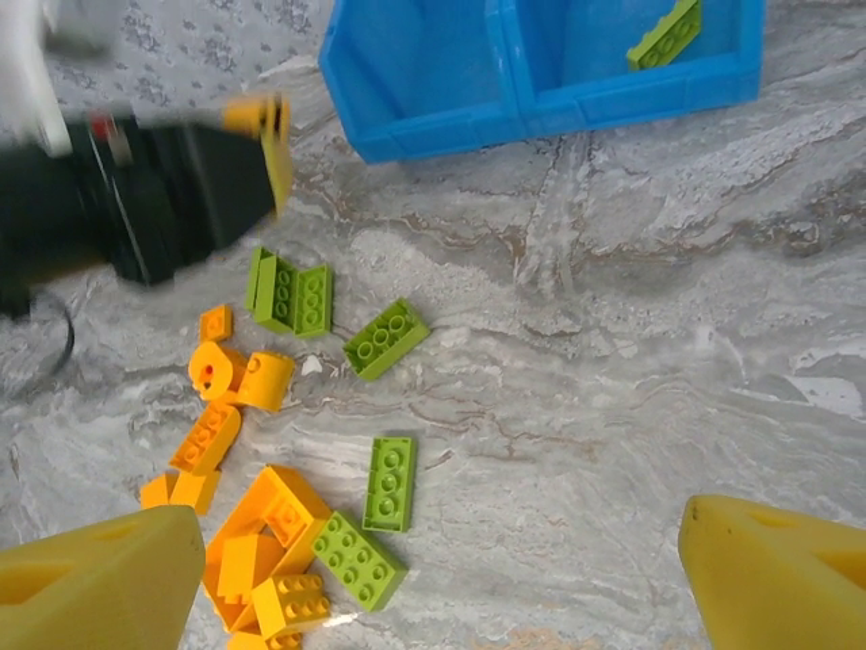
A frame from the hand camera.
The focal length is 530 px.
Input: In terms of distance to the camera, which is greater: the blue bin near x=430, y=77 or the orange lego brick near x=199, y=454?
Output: the blue bin
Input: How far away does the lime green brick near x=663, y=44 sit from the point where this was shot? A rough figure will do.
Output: 391 mm
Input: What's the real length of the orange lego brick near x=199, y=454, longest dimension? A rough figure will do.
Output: 61 mm
